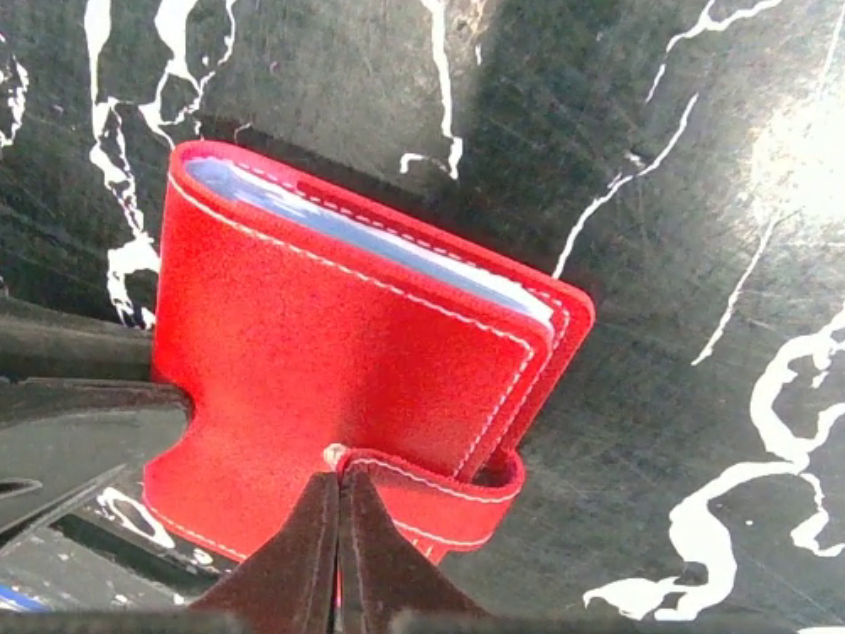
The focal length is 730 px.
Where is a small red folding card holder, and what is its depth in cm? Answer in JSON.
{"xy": [365, 344], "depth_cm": 13.2}
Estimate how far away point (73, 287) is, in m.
0.172
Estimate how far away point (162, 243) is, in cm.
14.0
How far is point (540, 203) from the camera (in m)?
0.122
